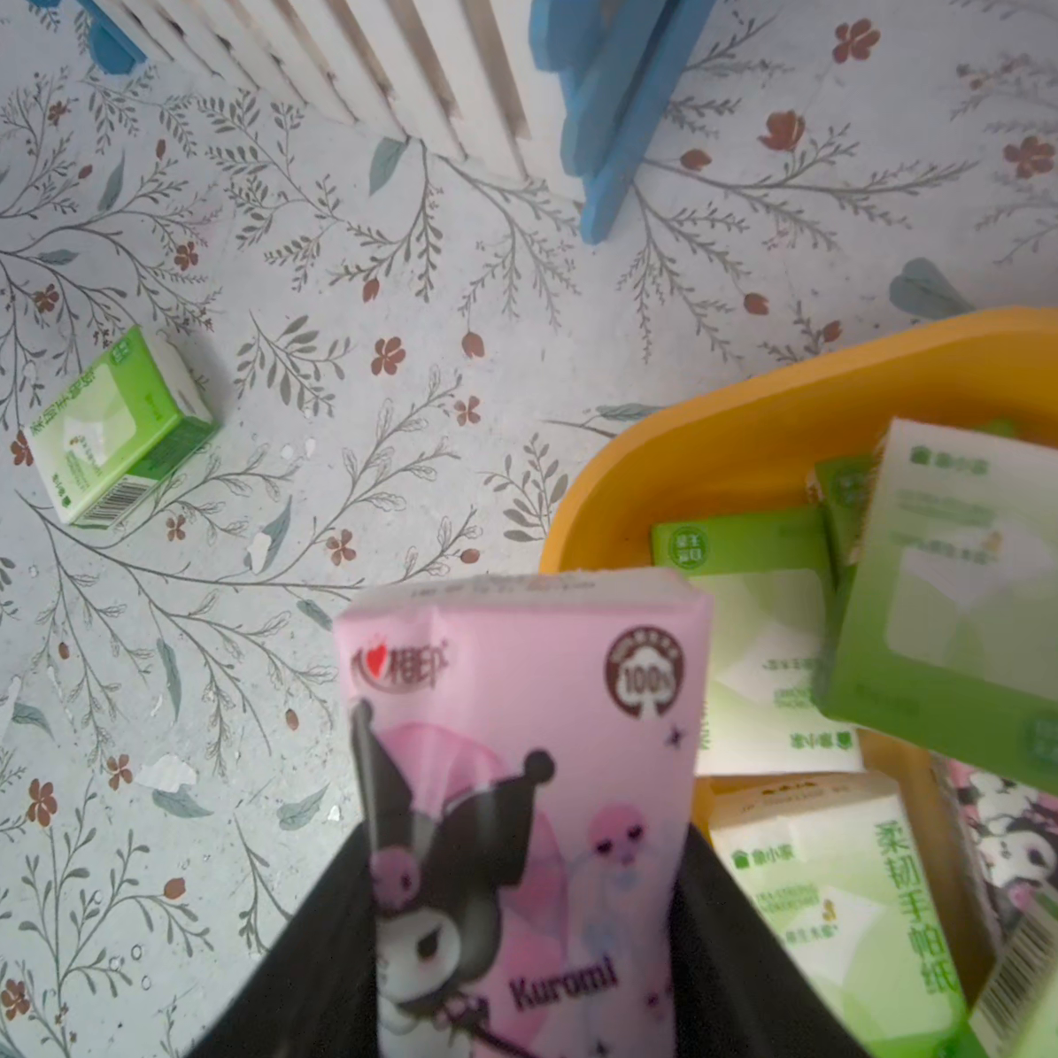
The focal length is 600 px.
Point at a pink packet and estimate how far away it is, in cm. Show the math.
Pixel: (522, 691)
Edges: (365, 821), (687, 813)
Span in pixels = √((687 - 365)² + (821 - 813)²) = 322 px
Actual span ≈ 4.1 cm
Depth = focal length × actual span / span in pixels = 600 × 4.1 / 322 = 7.6 cm
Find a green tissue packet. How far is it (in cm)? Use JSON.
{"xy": [752, 559], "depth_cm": 18.1}
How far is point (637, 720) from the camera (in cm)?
7.4
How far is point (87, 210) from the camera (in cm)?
32.1
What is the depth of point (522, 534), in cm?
23.4
